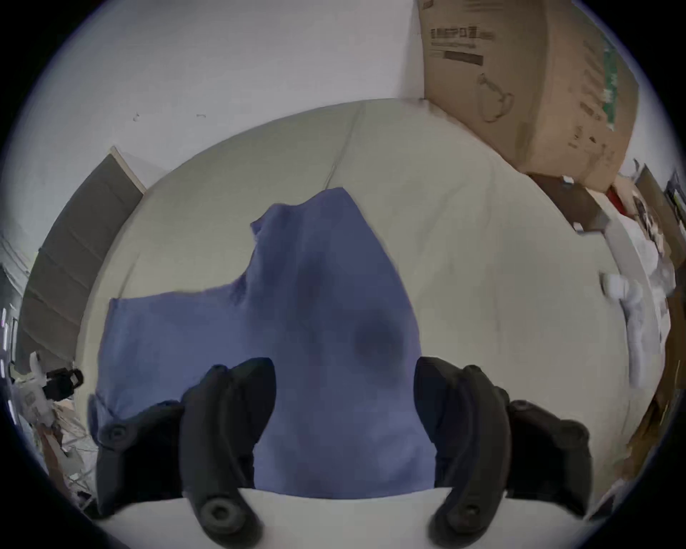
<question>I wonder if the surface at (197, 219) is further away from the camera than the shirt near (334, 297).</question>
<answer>Yes</answer>
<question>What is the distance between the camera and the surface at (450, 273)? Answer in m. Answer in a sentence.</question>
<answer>From the viewpoint of this photo, the surface at (450, 273) is 0.195 metres away.</answer>
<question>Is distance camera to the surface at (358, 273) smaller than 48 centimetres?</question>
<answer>Yes</answer>
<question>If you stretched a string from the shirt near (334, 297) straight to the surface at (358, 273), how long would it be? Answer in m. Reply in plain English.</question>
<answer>Straight-line distance, the shirt near (334, 297) to the surface at (358, 273): 0.035 metres.</answer>
